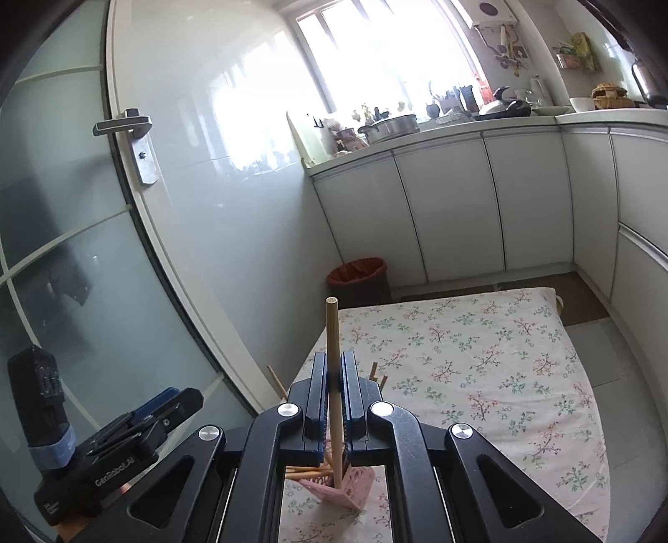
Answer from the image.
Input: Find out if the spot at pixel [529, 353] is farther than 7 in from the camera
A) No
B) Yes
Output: B
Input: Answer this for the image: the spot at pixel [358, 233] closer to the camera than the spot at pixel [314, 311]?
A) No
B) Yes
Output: A
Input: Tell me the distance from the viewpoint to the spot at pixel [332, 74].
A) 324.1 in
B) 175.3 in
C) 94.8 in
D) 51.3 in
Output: D
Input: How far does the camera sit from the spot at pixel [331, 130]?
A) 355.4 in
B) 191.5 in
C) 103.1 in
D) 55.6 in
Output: D
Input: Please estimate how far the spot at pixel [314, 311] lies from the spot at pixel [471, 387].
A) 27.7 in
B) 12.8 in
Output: A
